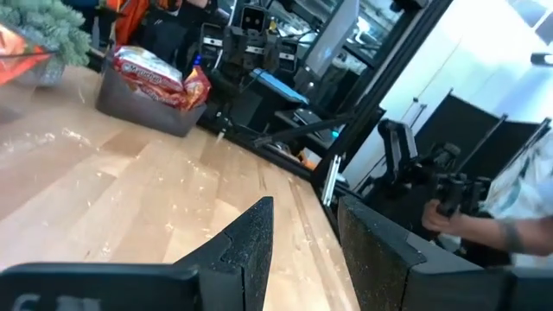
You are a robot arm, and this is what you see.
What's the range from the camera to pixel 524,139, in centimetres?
171.5 centimetres
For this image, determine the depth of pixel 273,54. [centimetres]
50.3 centimetres
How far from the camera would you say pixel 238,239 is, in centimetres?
6.9 centimetres
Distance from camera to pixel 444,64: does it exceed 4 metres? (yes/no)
No
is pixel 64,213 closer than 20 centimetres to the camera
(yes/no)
No
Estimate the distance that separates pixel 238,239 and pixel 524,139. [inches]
88.8 inches
